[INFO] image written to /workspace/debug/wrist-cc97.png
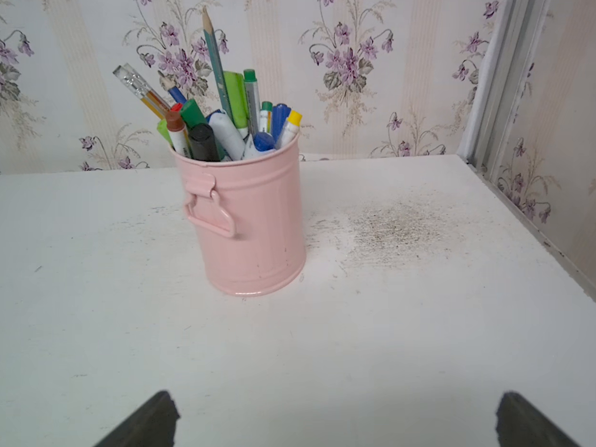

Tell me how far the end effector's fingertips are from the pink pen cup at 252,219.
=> Distance is 16.0 cm.
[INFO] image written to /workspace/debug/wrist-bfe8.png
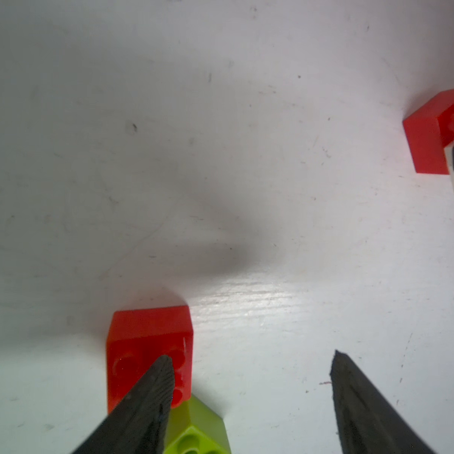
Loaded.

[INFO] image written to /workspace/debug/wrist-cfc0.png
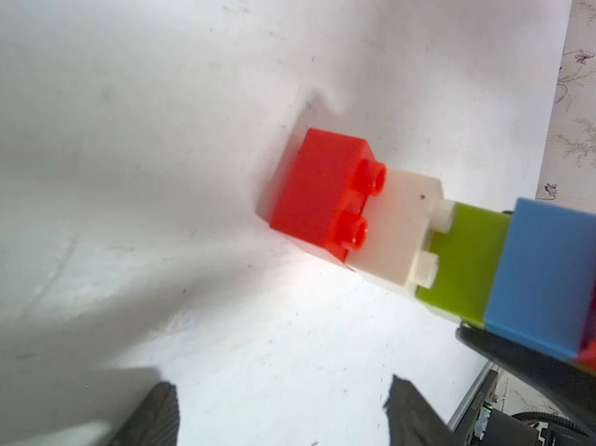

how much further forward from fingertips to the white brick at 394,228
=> The white brick at 394,228 is 2.7 cm ahead.
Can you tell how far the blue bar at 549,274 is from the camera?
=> Depth: 8.9 cm.
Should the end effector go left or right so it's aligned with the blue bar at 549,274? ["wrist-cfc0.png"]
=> right
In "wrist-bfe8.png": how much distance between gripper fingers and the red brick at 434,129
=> That's about 13.2 cm.
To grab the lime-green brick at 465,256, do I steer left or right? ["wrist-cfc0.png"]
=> The answer is right.
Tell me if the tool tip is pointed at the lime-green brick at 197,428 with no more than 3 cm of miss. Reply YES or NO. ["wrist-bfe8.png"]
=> NO.
